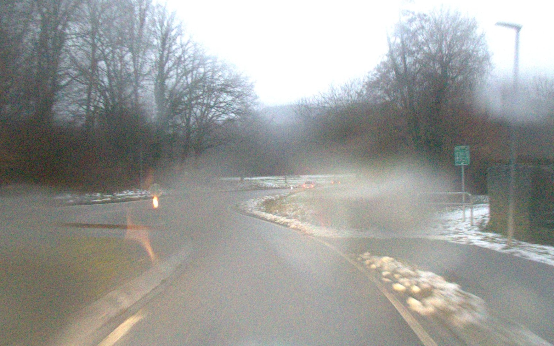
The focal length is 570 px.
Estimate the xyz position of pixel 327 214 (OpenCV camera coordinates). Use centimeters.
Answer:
(239, 187, 2705)

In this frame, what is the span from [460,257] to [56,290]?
8.25 meters

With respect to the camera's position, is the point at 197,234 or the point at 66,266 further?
the point at 197,234

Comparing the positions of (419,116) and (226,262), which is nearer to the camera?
(226,262)

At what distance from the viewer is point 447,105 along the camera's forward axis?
3496 centimetres

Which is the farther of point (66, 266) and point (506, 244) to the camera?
point (506, 244)

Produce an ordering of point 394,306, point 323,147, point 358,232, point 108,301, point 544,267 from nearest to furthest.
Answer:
1. point 108,301
2. point 394,306
3. point 544,267
4. point 358,232
5. point 323,147

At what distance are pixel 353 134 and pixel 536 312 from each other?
39.5m

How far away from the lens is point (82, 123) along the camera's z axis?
48231mm

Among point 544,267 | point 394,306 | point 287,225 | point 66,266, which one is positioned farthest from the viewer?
point 287,225

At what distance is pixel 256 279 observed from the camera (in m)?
9.28

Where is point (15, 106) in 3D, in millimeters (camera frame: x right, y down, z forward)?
(-15815, -3861, 34414)

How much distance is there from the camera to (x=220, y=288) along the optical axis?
27.7 feet

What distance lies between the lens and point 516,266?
412 inches

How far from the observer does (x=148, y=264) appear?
379 inches

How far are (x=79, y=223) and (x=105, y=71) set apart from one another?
117 ft

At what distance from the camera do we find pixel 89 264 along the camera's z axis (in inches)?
371

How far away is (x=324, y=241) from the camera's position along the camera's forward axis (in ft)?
54.0

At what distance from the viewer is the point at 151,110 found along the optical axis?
7471cm

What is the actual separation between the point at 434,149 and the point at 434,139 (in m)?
0.61

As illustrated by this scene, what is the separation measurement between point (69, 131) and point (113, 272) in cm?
4276

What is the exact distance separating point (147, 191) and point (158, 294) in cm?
2036

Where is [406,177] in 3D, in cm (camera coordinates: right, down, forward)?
(927, 34, 4101)
